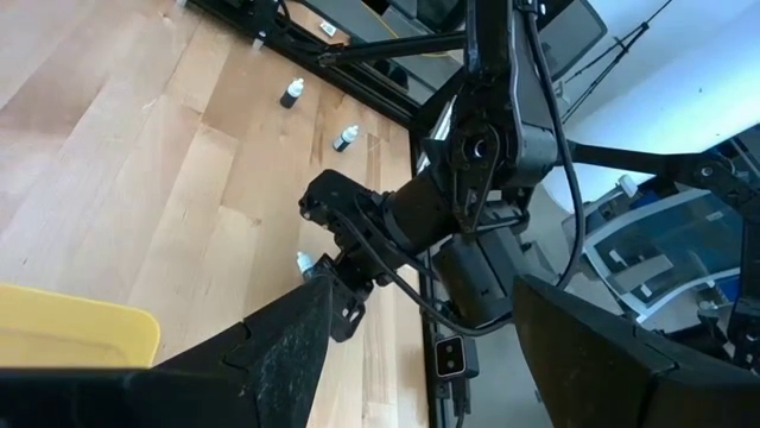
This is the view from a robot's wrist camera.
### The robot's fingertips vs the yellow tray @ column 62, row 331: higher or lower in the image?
higher

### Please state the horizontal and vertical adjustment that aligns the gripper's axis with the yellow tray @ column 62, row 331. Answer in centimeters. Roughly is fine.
25 cm left and 12 cm down

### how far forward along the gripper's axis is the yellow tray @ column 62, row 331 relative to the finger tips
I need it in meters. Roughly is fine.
0.14 m

